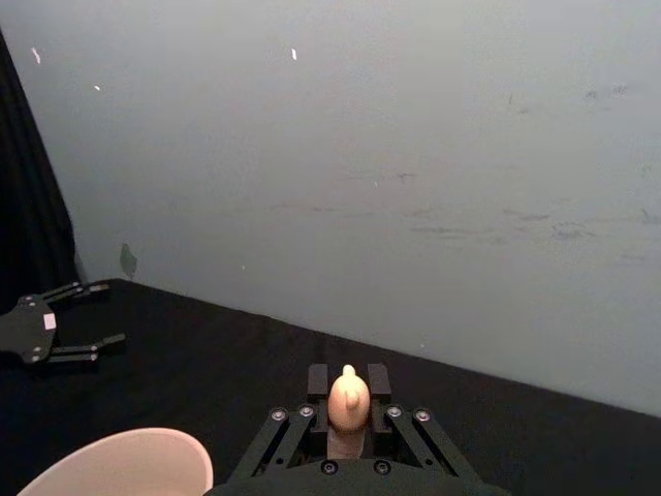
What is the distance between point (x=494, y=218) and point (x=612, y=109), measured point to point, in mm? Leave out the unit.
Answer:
130
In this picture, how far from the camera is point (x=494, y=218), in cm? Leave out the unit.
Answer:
39.9
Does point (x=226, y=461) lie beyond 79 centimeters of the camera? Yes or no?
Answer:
No.
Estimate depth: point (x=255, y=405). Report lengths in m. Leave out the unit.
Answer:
0.432
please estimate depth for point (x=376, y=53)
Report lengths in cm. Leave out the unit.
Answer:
41.0
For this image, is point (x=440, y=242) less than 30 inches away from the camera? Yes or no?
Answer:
Yes.
